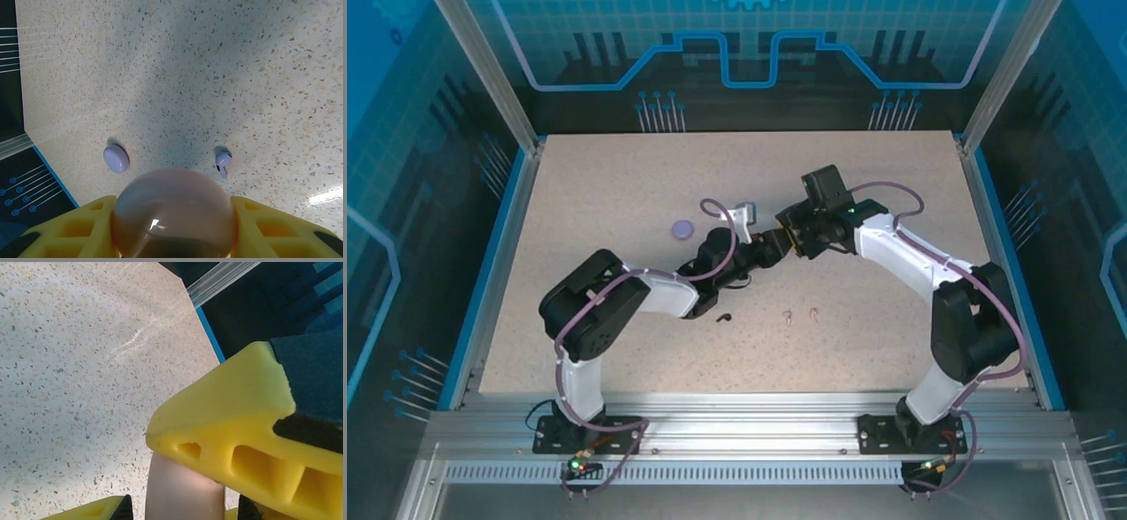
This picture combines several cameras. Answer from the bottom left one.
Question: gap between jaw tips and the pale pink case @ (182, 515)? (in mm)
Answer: 22

